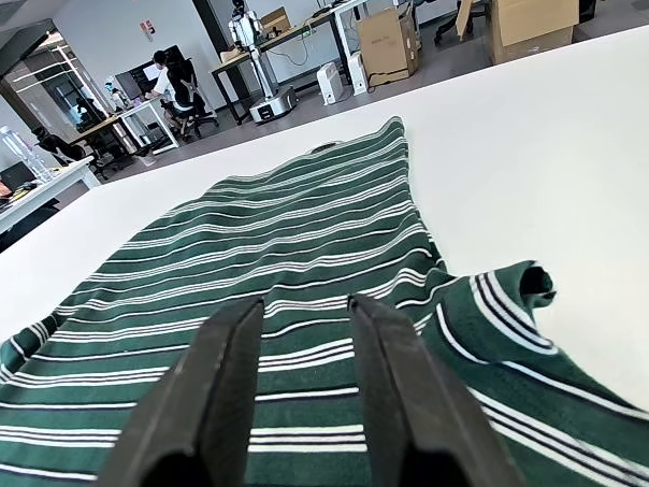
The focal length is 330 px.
### Distance of point x=537, y=380 from the lens, in centimeters? Roughly is fine. Write numbers in words.
Twelve centimetres.

### Point x=289, y=333 from point x=625, y=128, distance, in centimeters? Roughly is fine. Write numbers in words.
Twenty-eight centimetres.

### Straight-line distance, point x=463, y=254 to point x=246, y=208, in centimeters? Roughly is fine. Write numbers in words.
Twenty-four centimetres.

### How much larger is the depth of point x=246, y=208 than that of point x=443, y=261, in centimeters? Roughly is fine. Write numbers in words.
Seventeen centimetres.

### Which one is closer to the lens, point x=625, y=128 or point x=516, y=238, in this image?
Point x=516, y=238.

### Can you tell how far point x=463, y=254 is from the camera, in centimeters? Roughly is fine. Write numbers in words.
Twenty-one centimetres.

### what is distance of point x=289, y=333 to the camera
Measure in centimeters. Roughly is fine. Write numbers in words.
Nineteen centimetres.

